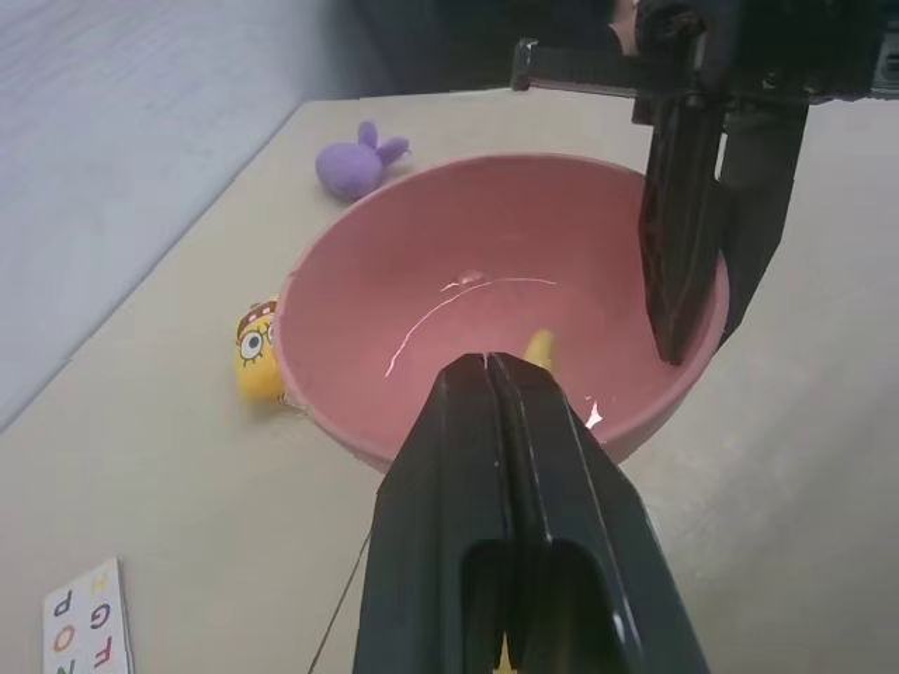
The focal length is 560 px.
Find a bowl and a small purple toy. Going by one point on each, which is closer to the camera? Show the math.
Bowl: at (475, 253), depth ≈ 21.4 cm
Small purple toy: at (347, 167), depth ≈ 54.1 cm
Compare the depths: 21.4 < 54.1
Closer: bowl
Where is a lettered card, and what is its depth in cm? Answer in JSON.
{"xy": [86, 631], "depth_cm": 30.1}
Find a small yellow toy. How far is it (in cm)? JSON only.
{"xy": [254, 354], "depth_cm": 36.7}
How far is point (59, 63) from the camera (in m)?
0.494
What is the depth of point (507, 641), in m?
0.065
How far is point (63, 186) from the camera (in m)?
0.512
